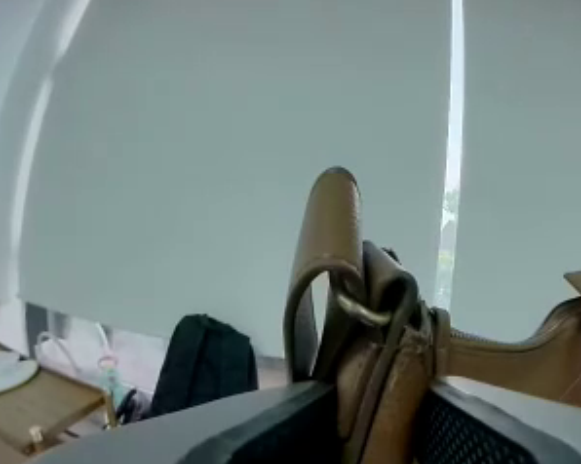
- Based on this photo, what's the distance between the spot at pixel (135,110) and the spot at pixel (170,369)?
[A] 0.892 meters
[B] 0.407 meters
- A
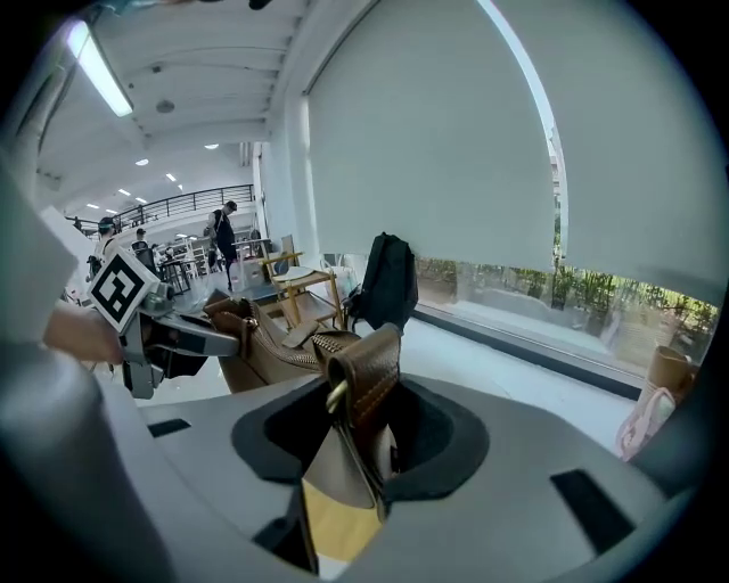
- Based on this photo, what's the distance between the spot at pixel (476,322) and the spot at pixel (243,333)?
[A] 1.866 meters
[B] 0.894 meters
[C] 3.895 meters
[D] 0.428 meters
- B
